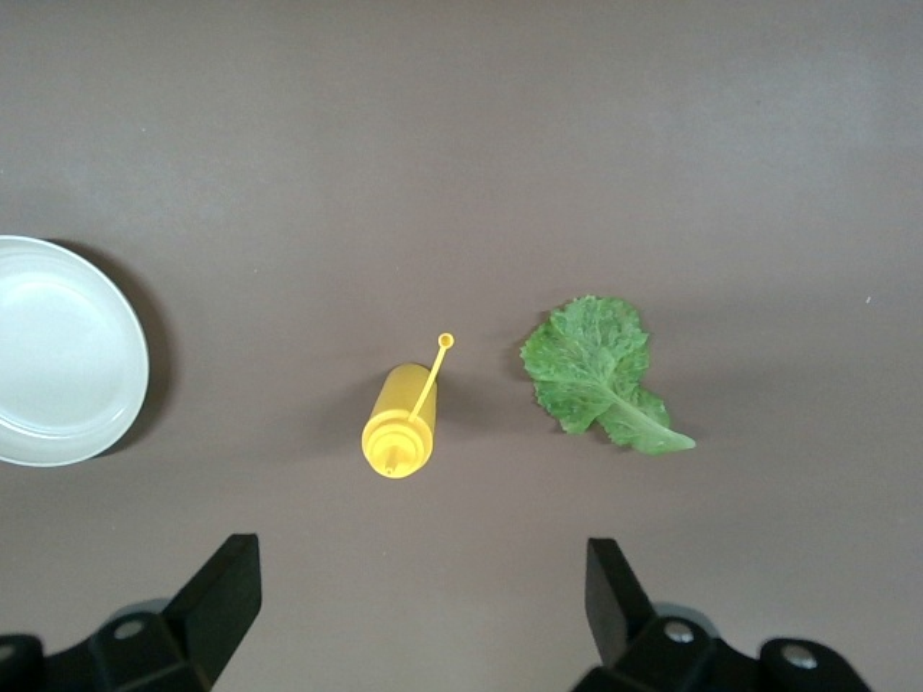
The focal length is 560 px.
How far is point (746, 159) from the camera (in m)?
0.478
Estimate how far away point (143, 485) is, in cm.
52.0
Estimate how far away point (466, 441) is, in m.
0.523
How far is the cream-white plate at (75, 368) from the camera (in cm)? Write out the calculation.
Real size ≈ 18.2 cm
Edge pixels: (74, 254), (74, 462)
Size in the image = 462 - 254 = 208 px
Distance from the camera = focal length · real size / size in the image = 560 · 18.2 / 208 = 49.0 cm
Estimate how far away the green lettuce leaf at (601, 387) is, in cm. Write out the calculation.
Real size ≈ 13.8 cm
Edge pixels: (565, 305), (626, 444)
Size in the image = √((626 - 565)² + (444 - 305)²) = 152 px
Distance from the camera = focal length · real size / size in the image = 560 · 13.8 / 152 = 50.8 cm
